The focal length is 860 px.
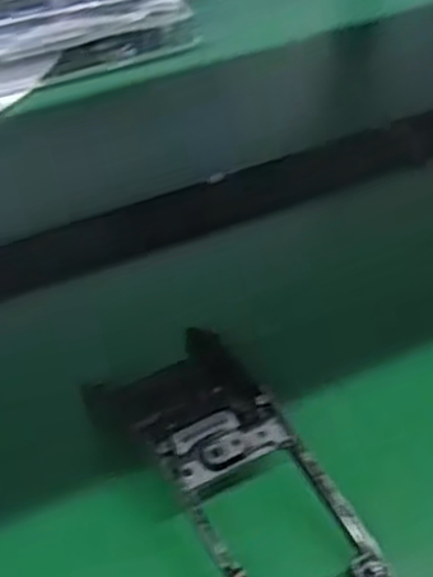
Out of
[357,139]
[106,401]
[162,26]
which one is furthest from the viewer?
[162,26]

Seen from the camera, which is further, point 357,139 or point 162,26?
point 162,26

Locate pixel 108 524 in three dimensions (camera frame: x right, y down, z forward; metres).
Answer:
(-0.078, 0.170, 0.602)

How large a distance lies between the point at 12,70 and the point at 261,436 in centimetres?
44.6

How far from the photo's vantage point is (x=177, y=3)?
32.20 inches

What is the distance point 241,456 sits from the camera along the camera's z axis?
1.374ft

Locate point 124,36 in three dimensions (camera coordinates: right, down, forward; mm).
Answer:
(-84, -221, 813)

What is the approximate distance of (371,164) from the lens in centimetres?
70.6

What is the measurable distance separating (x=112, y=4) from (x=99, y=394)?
1.493 ft

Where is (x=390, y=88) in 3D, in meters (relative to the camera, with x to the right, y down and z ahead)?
(0.212, -0.239, 1.130)

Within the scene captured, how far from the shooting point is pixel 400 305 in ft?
2.220

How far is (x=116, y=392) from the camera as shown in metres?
0.455

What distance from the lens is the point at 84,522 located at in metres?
0.593

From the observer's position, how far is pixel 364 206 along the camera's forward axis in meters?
0.690

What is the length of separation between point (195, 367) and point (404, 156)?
31.3 centimetres

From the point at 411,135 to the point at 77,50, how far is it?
29.4 centimetres

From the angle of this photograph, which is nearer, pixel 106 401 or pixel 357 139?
pixel 106 401

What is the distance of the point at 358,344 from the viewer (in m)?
0.671

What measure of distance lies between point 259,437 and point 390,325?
10.68 inches

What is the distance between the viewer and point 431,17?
1113mm

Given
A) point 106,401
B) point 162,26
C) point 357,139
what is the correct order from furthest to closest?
point 162,26
point 357,139
point 106,401

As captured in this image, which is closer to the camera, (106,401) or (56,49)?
(106,401)

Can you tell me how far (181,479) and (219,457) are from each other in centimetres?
2.2
